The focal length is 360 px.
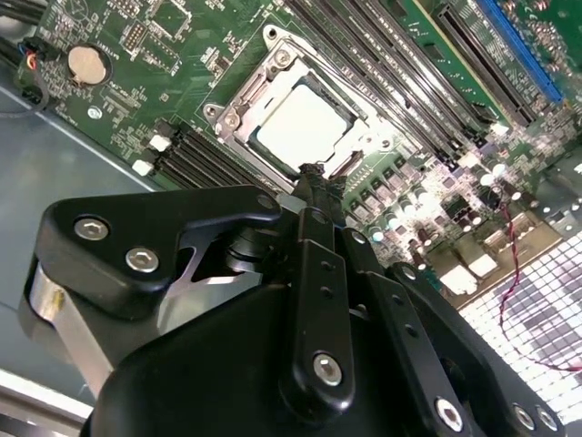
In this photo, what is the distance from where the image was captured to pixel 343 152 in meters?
0.222

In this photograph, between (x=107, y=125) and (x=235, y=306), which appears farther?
(x=107, y=125)

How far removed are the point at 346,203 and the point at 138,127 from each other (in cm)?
14.2

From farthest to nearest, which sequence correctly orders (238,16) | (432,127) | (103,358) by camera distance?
(432,127) → (238,16) → (103,358)

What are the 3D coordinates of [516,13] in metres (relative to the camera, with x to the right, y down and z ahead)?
(0.109, -0.097, 0.170)

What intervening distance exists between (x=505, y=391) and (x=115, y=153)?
0.231 meters

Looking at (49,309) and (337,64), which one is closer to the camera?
(49,309)

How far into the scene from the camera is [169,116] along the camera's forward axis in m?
0.216

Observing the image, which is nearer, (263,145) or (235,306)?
(235,306)

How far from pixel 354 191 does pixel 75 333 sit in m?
0.198

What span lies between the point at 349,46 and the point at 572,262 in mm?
181

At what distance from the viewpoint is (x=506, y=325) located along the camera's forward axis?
0.226m

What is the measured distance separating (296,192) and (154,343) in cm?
10.4

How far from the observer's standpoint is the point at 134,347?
0.218ft

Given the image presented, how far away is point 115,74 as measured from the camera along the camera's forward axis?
8.01 inches

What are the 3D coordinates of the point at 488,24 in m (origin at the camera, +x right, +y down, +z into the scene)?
(0.107, -0.104, 0.192)

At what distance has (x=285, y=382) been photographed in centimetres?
6.2

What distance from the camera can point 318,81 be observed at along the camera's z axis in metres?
0.201

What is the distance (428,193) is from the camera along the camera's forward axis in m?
0.237

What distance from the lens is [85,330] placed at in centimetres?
6.7

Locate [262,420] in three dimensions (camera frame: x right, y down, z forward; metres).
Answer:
(-0.004, 0.033, 0.057)

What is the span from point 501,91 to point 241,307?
202mm

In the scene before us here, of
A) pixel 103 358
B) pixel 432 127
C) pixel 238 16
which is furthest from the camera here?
pixel 432 127
